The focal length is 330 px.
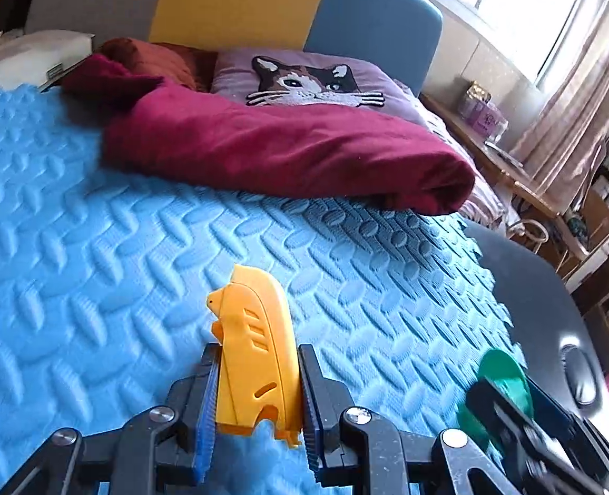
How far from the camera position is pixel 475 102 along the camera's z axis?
1.090 meters

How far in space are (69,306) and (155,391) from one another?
0.185ft

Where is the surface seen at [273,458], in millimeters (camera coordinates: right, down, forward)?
(-10, 87, 112)

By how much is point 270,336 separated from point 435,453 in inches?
2.63

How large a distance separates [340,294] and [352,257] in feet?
0.122

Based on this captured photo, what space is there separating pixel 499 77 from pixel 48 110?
1586 millimetres

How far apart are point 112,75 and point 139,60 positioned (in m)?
0.178

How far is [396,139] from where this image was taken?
0.865ft

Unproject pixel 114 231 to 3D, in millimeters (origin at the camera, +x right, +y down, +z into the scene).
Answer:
(-102, -10, 153)

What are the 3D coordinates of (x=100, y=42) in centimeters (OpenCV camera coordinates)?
(-46.8, -52.0, 55.7)

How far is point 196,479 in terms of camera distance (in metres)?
0.057

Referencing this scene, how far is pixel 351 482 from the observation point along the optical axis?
0.064m

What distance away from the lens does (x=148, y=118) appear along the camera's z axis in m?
0.173

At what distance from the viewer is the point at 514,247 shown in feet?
1.605

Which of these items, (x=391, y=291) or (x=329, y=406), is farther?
(x=391, y=291)

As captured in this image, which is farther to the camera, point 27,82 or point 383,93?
point 383,93

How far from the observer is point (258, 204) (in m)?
0.218

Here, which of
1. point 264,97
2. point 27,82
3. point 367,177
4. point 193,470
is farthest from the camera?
point 264,97

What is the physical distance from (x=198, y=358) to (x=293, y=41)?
78.7cm

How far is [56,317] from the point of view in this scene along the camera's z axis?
109 mm

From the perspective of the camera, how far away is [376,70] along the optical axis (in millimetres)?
631

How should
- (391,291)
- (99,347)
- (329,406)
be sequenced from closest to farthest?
(329,406) < (99,347) < (391,291)

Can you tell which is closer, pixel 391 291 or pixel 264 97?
pixel 391 291
